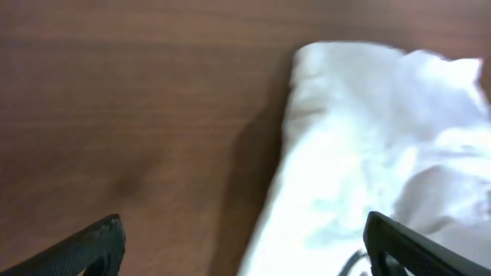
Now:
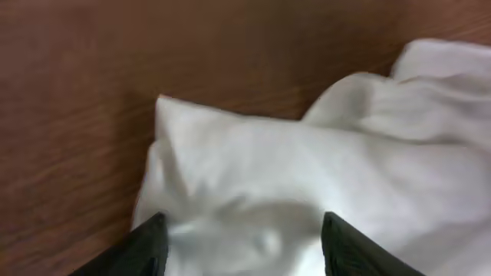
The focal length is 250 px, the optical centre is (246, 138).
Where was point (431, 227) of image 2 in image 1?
out of view
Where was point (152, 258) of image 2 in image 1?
on the gripper
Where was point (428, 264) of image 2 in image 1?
out of view
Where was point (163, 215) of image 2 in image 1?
on the gripper
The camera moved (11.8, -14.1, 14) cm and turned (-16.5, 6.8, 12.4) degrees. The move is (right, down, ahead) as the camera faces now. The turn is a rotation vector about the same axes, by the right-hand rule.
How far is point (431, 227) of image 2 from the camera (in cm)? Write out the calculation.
Same point in image 1: out of view, so can't triangulate
Depth ≈ 12.1 cm
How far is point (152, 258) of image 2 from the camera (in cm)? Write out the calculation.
Same point in image 1: it moves with the camera, so can't triangulate
Depth ≈ 8.1 cm
